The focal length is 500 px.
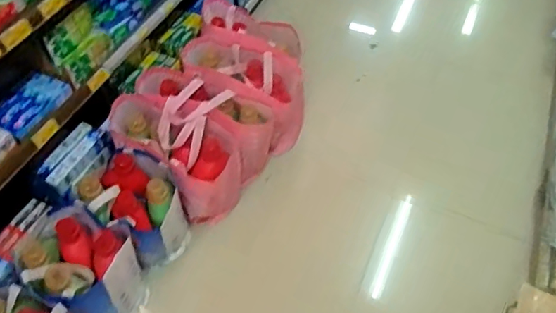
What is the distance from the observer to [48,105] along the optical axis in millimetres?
1473

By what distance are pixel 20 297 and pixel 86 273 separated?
171 mm

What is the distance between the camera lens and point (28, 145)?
4.667 ft

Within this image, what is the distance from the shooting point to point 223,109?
175.4cm

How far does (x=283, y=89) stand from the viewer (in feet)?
5.89

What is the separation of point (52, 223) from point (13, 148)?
0.831 feet

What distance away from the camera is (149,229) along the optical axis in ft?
4.90

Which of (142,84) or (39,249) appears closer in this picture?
(39,249)

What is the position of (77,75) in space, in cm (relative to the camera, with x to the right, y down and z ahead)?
(-61.8, -24.8, 153.2)

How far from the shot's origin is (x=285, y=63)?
1.89 m

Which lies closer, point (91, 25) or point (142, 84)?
point (91, 25)

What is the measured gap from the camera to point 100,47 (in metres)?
1.60

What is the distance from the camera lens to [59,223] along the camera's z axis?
1.45m

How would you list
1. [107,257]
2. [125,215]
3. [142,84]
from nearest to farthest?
[107,257]
[125,215]
[142,84]

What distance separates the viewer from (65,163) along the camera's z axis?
158.1 cm

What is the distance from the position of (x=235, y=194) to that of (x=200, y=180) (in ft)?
0.82

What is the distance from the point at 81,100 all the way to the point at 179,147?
33.0cm

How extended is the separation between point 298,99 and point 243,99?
233 millimetres

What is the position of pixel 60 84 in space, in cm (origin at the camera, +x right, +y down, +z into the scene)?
(-65.8, -21.8, 150.9)

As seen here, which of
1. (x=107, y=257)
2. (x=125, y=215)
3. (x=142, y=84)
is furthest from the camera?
(x=142, y=84)

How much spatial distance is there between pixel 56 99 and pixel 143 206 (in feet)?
1.35

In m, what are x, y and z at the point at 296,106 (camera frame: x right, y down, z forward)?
(0.071, -0.189, 1.899)
